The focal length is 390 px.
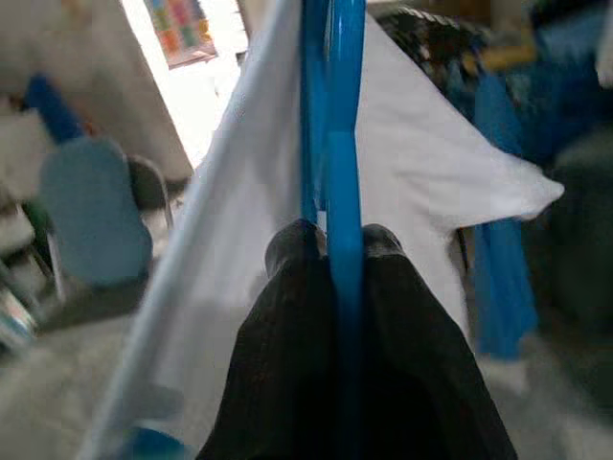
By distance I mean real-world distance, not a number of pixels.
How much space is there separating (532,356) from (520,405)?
156mm

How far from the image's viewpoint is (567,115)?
92.7cm

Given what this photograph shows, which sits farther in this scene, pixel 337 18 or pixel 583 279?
pixel 583 279

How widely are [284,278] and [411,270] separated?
0.024 meters

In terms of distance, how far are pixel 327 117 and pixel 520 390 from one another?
1.075 metres

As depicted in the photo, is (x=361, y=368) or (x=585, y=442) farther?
(x=585, y=442)

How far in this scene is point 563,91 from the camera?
90.9 cm

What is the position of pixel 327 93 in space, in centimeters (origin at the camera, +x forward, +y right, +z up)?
(9.5, 0.5, 3.3)

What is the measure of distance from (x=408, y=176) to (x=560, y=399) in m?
0.977

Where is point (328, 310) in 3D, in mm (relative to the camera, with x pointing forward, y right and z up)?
(65, 4, -14)

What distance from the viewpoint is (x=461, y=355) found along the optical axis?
0.062m

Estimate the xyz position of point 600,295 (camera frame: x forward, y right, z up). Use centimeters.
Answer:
(87.6, 66.5, -15.6)

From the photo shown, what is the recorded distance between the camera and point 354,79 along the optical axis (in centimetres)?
8.8

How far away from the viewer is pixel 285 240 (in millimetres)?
85

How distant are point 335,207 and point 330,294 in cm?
2.0

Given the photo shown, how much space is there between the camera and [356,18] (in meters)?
0.085

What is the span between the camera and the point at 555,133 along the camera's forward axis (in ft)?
3.101

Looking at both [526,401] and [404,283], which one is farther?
[526,401]

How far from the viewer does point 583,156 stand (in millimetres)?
855

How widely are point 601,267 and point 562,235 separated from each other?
10.6 centimetres

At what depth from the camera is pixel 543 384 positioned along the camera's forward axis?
93.5cm
